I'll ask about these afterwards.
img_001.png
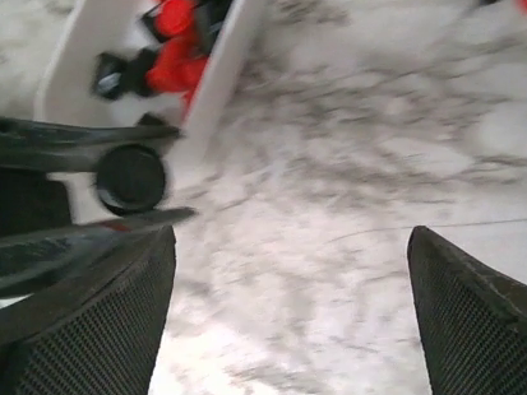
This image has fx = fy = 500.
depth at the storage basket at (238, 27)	414 mm
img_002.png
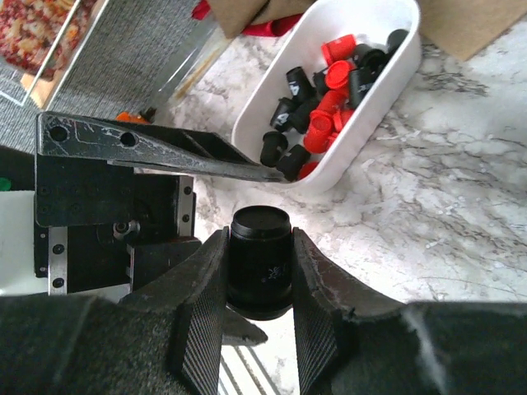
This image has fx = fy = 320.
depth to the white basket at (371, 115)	345 mm
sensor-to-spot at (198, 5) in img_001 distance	444 mm
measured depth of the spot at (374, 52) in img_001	420 mm
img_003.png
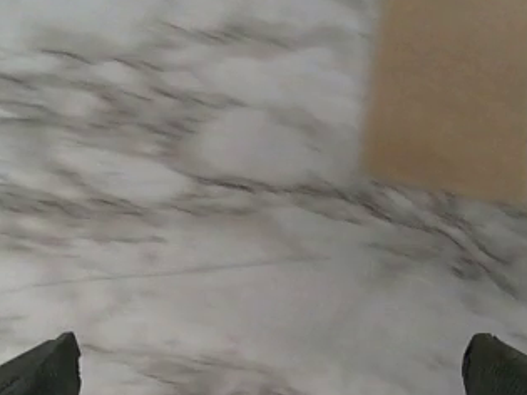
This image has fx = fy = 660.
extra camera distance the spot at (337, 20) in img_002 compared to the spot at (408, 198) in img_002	90 mm
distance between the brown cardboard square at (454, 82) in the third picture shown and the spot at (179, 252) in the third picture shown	187 mm
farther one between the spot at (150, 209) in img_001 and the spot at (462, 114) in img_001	the spot at (462, 114) in img_001
